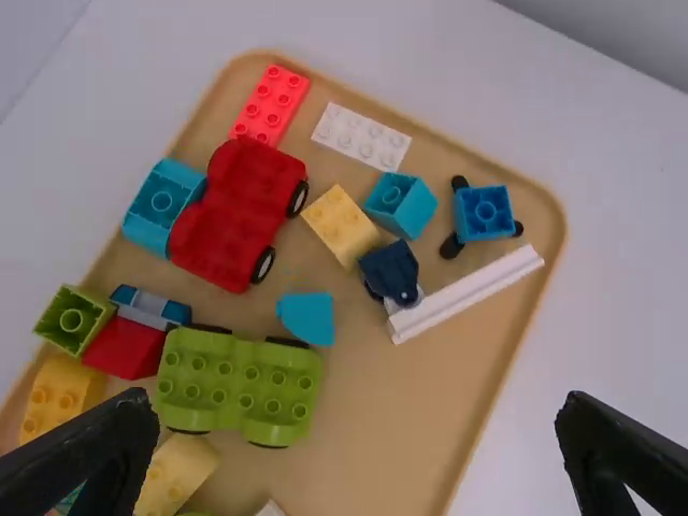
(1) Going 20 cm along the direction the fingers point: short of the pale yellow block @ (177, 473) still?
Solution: no
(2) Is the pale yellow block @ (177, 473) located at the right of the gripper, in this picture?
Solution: no
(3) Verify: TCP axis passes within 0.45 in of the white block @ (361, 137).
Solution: no
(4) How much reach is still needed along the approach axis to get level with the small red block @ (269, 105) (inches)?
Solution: 9.6 in or so.
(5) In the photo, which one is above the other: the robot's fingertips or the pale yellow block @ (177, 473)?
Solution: In the photo, the robot's fingertips are above the pale yellow block @ (177, 473).
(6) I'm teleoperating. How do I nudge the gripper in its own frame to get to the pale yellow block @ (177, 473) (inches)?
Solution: The hand-frame displacement from the fingertips to the pale yellow block @ (177, 473) is 4.0 in left, 5.6 in down and 3.6 in forward.
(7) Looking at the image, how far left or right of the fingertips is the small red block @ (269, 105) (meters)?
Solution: For the small red block @ (269, 105): 0.060 m left.
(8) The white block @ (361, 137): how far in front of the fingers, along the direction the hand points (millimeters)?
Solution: 232 mm in the pointing direction.
